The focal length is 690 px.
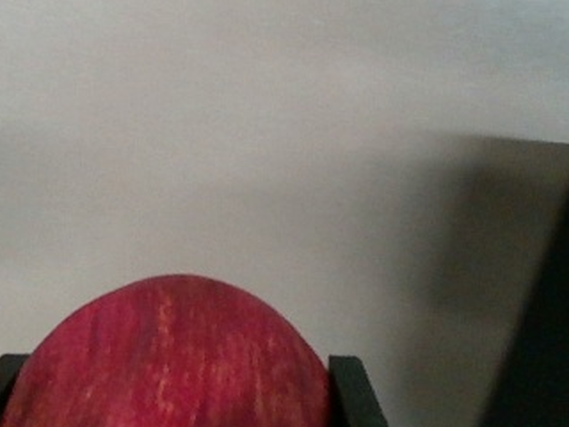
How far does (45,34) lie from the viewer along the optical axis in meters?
0.287

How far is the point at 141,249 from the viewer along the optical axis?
0.327m

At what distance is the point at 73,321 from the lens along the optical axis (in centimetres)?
13.1

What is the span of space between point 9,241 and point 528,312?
25.0cm

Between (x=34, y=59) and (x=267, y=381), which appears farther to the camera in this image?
(x=34, y=59)

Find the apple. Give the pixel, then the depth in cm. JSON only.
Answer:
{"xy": [159, 424], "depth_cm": 10.6}

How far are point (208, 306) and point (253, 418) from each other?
24 millimetres

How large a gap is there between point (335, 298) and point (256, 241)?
4.8cm

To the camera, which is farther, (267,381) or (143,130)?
(143,130)

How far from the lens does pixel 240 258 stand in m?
0.332

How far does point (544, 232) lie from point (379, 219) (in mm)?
79

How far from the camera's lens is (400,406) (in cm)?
36.9

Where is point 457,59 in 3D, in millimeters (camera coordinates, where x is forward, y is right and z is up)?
(305, 76, 68)

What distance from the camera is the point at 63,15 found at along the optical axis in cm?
28.5

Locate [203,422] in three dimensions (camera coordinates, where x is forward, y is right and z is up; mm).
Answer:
(108, -13, -32)

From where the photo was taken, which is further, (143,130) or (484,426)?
(484,426)

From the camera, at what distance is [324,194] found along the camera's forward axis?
0.324 meters

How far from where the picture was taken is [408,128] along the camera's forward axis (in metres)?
0.315
